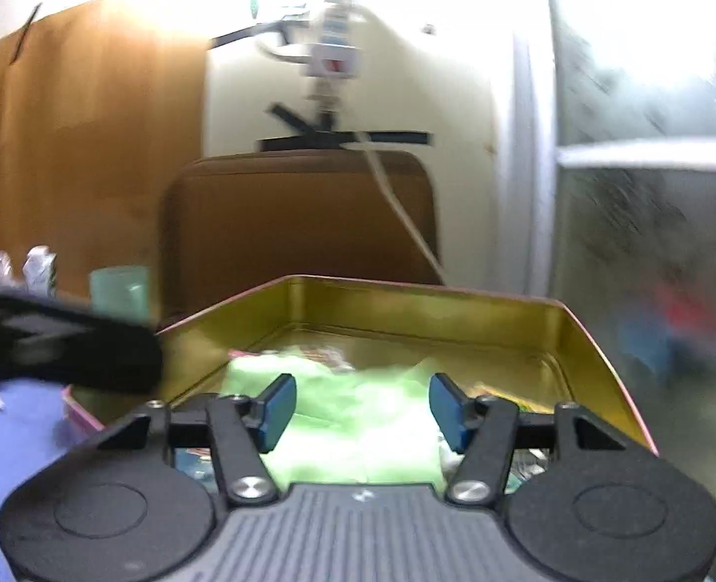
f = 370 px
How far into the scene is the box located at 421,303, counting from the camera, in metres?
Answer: approx. 0.394 m
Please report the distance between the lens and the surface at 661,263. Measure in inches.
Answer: approx. 10.5 in
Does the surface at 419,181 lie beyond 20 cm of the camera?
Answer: yes
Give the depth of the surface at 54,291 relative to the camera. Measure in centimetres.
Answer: approx. 38.0 cm
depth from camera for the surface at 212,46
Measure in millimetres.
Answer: approx. 406 mm
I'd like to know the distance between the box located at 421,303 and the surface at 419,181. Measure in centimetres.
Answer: approx. 18.1 cm
